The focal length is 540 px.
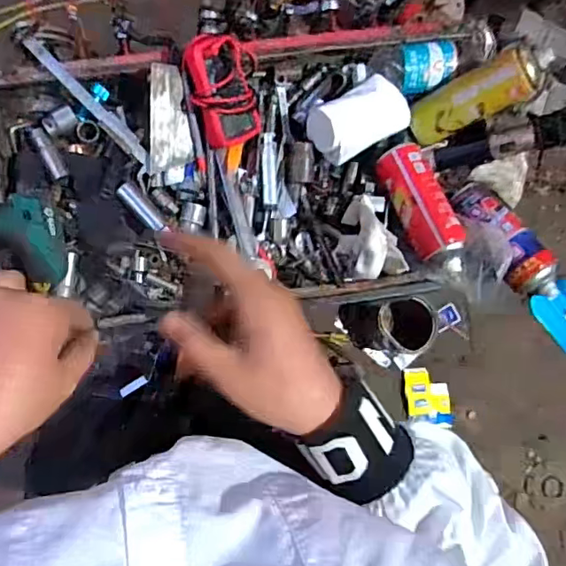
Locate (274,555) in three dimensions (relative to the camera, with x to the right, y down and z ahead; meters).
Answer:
(-0.004, 0.131, 0.252)

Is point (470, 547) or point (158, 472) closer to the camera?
point (158, 472)

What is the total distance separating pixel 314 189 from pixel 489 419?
47.95 inches

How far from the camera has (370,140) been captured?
0.774 metres

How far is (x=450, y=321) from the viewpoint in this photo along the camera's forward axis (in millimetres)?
1562

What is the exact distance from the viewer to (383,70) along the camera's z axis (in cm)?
79.5

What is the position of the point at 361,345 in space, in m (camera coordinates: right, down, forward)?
(0.214, 0.172, 1.497)

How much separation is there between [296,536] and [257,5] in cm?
77.1

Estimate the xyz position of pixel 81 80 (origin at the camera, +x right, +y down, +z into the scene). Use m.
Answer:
(-0.275, -0.274, 0.732)

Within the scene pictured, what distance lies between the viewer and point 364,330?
149.0 centimetres

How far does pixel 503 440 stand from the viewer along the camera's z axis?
1691 mm

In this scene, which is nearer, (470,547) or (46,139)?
(470,547)

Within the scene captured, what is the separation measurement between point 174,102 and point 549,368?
1412 mm

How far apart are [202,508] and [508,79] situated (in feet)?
2.191

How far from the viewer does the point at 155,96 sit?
712mm

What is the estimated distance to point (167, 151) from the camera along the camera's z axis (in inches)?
29.43

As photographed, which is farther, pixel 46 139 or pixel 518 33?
pixel 518 33

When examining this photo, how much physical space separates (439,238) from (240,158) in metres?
0.295

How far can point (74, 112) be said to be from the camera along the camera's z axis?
2.429 feet

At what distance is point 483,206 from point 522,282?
0.112 meters

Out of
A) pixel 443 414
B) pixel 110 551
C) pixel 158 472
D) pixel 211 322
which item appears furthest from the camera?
pixel 443 414

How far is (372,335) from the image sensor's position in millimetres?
1478

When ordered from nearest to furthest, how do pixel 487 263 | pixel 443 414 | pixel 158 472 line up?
1. pixel 158 472
2. pixel 487 263
3. pixel 443 414
